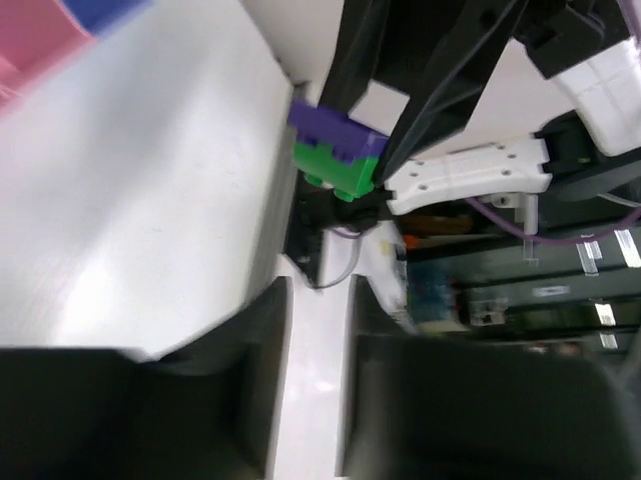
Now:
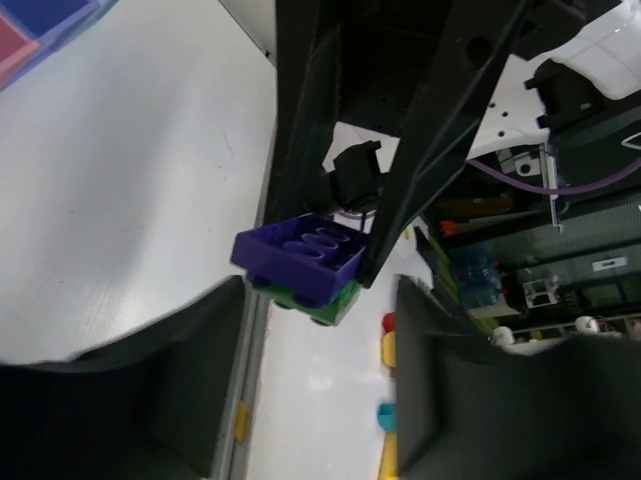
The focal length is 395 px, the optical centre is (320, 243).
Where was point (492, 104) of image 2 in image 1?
[500, 146]
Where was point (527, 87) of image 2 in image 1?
[535, 137]
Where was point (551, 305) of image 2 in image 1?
[496, 325]
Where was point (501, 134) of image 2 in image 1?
[505, 173]
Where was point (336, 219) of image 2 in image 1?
[329, 233]
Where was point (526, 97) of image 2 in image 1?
[533, 144]
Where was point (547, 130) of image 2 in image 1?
[548, 176]
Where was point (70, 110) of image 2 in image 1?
[95, 102]
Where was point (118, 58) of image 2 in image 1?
[144, 51]
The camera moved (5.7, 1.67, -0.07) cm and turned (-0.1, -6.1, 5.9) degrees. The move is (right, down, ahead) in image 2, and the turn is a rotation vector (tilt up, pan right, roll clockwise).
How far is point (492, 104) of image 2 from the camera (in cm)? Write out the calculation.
In image 1: (500, 146)
Lens distortion: small
With the camera's turn undone = (500, 146) rotated by (0.1, 6.1, -5.9) degrees = (542, 119)
Disparity in x = 542 - 492 = 50 px
Pixels from centre = 542 - 320 = 222 px
Depth = (focal length * move right - pixels from centre * move ahead) / disparity = (395 * 5.7 - 222 * (-0.07)) / 50 = (2251.5 - (-15.54)) / 50 = 2267.04 / 50 = 45.3 cm
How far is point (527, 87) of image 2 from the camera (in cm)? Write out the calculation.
In image 1: (535, 137)
Lens distortion: small
With the camera's turn undone = (535, 137) rotated by (0.1, 6.1, -5.9) degrees = (580, 104)
Disparity in x = 580 - 527 = 53 px
Pixels from centre = 580 - 320 = 260 px
Depth = (focal length * move right - pixels from centre * move ahead) / disparity = (395 * 5.7 - 260 * (-0.07)) / 53 = (2251.5 - (-18.2)) / 53 = 2269.7 / 53 = 42.8 cm
